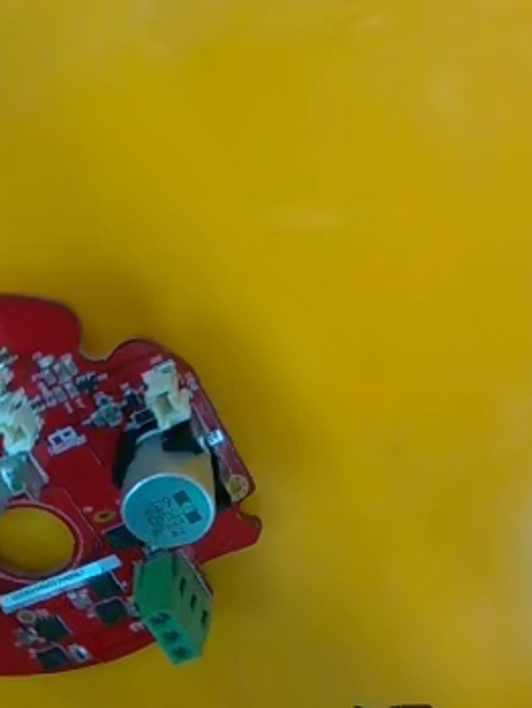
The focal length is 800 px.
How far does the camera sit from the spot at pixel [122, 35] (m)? It's about 0.129 m away.
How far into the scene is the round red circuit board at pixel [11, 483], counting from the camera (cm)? Its depth is about 14.4 cm.
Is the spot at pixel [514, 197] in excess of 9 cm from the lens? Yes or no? Yes.
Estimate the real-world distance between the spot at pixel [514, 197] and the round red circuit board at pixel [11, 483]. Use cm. I'd say 10.3 cm.
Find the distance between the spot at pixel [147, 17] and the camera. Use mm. Its depth is about 128 mm.
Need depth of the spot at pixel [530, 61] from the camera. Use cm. 13.4 cm or so.
